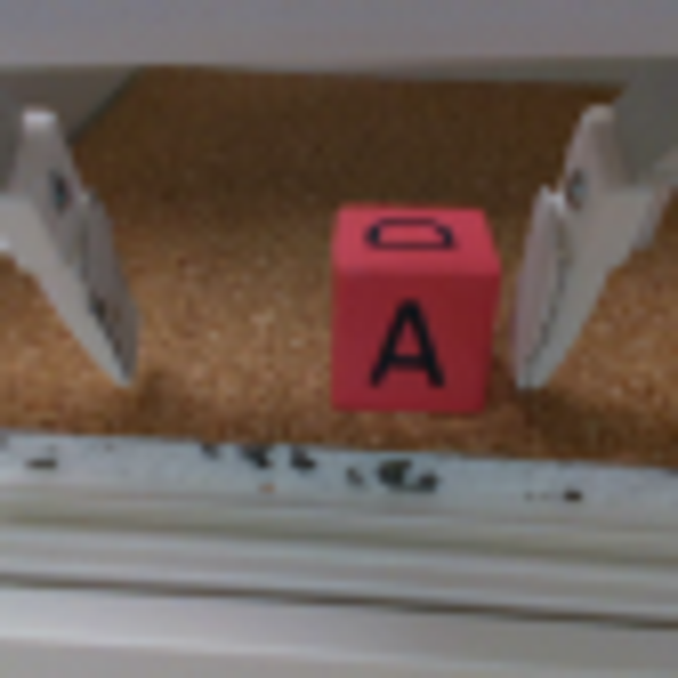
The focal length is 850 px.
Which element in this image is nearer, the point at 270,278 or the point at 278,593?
the point at 278,593

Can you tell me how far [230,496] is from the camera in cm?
19.1

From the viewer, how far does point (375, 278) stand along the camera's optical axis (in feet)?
0.571

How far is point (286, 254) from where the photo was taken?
0.258 m

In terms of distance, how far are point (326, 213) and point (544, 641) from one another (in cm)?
16.5

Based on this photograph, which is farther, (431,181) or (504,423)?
(431,181)

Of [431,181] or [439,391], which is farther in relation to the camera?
[431,181]

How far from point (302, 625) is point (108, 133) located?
246 mm

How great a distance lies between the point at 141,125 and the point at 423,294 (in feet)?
0.723

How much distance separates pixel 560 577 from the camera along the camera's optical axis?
17.1 cm

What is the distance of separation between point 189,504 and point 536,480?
0.076 metres

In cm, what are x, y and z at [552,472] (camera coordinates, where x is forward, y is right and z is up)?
(18.4, 4.5, -2.9)

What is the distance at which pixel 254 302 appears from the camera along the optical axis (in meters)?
0.234

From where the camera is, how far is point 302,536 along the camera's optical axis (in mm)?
181

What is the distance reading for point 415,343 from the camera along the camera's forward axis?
0.183 metres

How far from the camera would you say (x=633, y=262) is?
10.17 inches

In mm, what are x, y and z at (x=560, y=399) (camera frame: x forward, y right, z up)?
(199, 50, -14)

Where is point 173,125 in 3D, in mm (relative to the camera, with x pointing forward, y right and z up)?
(356, -72, 90)

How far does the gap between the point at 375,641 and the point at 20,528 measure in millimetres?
81

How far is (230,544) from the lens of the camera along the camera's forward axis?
179 millimetres

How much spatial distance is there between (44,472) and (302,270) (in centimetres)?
9.4
